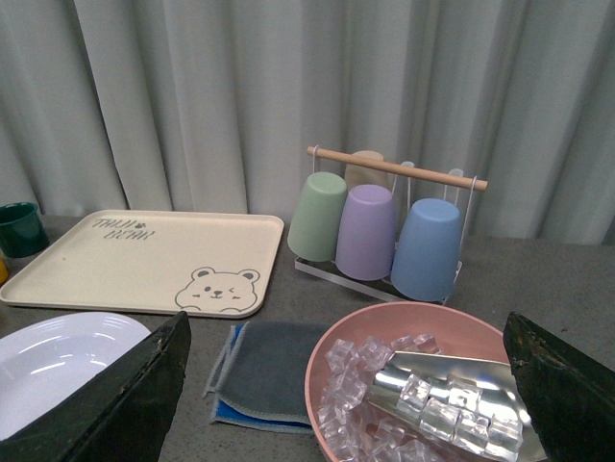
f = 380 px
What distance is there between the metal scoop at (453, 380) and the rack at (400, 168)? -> approx. 0.288 m
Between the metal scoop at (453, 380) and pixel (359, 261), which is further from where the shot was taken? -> pixel (359, 261)
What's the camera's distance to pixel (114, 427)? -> approx. 0.068 m
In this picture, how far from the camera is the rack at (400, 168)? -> approx. 0.513 m
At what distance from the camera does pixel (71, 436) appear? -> approx. 0.060 m
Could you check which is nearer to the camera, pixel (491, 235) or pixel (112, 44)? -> pixel (112, 44)
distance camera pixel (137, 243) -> approx. 0.661 m
